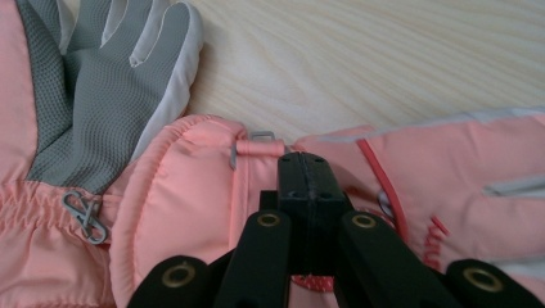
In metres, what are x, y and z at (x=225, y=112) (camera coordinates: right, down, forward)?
(-0.029, -0.026, 0.176)

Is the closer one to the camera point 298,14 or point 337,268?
point 337,268

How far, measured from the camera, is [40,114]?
0.580 feet

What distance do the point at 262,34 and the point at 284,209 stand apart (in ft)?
0.50

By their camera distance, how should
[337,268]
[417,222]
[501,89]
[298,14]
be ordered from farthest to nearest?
[298,14] > [501,89] > [417,222] > [337,268]

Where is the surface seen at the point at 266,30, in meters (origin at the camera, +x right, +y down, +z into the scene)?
(-0.004, -0.086, 0.193)

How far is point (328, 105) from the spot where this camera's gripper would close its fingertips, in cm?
7.3

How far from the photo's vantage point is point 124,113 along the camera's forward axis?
16.6 centimetres

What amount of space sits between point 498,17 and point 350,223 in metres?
0.19

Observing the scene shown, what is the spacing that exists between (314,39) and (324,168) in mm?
125

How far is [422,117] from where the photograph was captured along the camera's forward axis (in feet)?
0.53

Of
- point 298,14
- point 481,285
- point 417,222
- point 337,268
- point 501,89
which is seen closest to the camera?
point 481,285

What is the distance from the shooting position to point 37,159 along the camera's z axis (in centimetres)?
17.3

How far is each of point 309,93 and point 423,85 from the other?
6.9 centimetres

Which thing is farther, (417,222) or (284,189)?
(417,222)

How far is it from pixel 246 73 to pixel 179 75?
0.04m

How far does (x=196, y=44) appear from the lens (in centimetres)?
16.9

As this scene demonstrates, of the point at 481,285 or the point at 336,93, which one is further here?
the point at 336,93

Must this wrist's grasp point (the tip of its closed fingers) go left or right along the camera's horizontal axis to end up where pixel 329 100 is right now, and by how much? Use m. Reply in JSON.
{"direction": "right", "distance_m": 0.027}

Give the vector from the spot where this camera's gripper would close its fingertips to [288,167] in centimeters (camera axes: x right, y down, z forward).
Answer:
(-0.3, -0.2, -1.9)

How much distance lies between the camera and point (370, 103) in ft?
0.55

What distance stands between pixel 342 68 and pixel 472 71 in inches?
3.00

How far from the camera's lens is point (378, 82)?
0.563 feet

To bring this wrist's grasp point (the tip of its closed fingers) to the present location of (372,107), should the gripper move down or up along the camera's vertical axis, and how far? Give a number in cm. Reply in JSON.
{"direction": "up", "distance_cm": 3.4}

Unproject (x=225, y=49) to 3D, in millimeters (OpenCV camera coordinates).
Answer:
(-32, -72, 191)

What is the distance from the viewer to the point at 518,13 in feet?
0.57

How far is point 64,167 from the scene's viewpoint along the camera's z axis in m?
0.17
